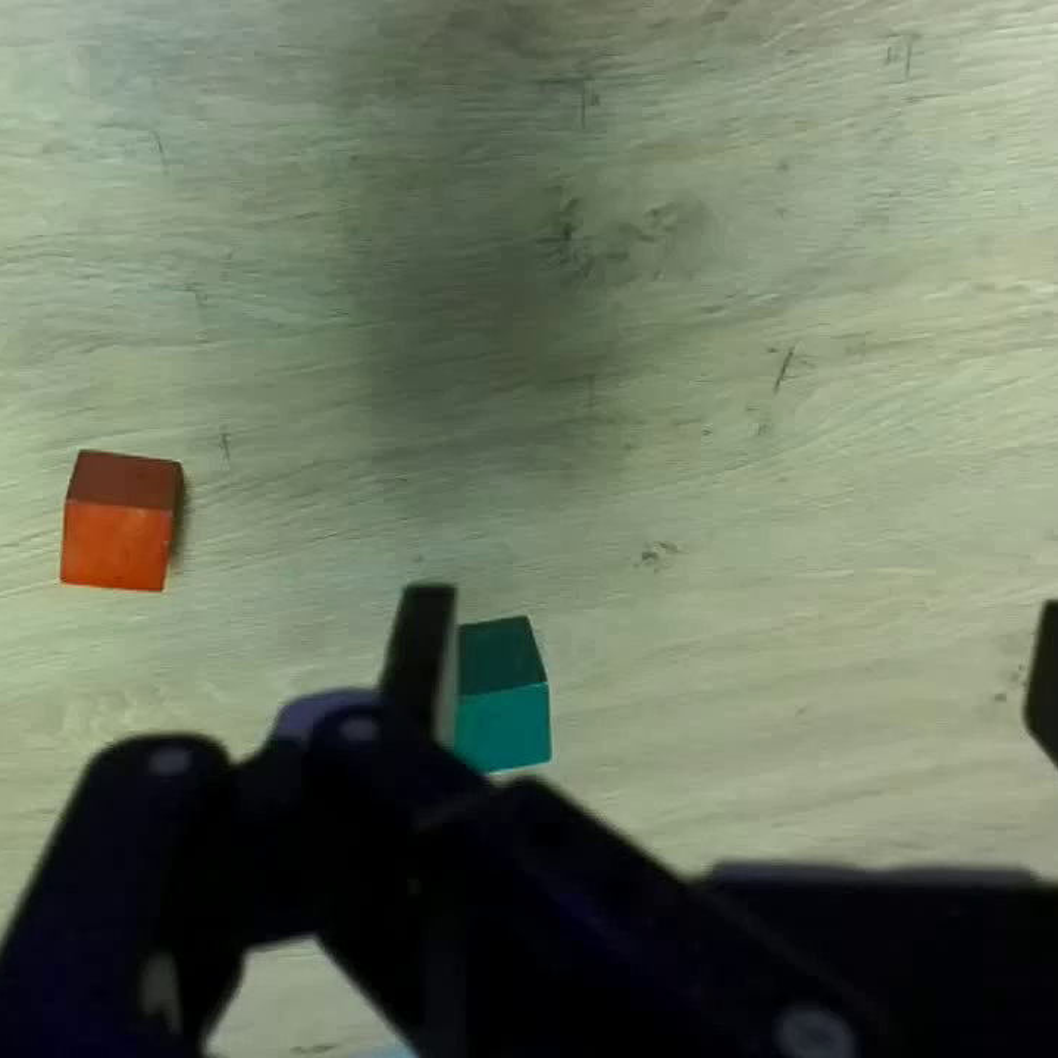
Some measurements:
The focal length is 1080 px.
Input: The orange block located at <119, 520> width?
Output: about 43 mm
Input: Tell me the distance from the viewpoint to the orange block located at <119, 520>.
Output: about 420 mm
